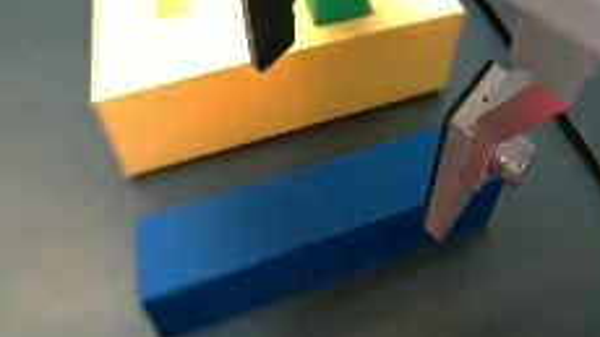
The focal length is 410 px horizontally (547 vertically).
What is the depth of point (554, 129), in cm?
29.5
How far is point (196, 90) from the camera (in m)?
0.238
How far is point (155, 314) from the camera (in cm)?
19.6
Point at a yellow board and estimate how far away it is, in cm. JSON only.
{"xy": [176, 82], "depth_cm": 23.0}
